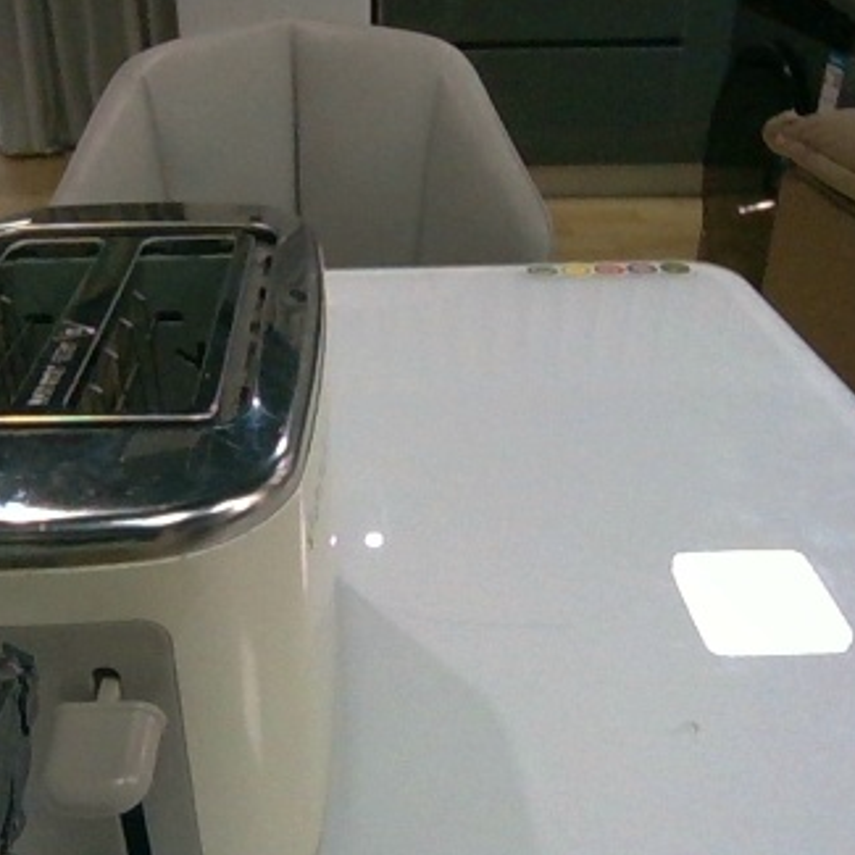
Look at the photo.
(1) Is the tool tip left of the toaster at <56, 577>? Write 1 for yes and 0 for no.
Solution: 0
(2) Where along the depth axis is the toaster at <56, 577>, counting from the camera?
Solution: Approximately 0.256 m
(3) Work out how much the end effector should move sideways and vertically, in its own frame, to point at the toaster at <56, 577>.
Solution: 0.077 m left, then 0.090 m down
